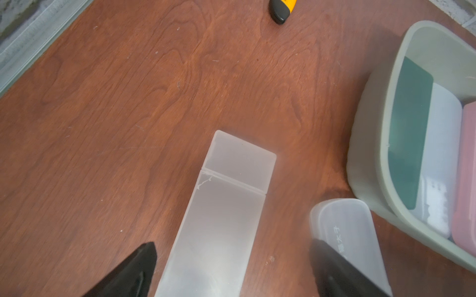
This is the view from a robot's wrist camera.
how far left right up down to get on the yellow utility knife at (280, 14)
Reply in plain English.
Shift 6.4 cm right and 14.4 cm up.

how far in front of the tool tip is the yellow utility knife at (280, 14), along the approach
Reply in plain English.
Approximately 22.8 cm.

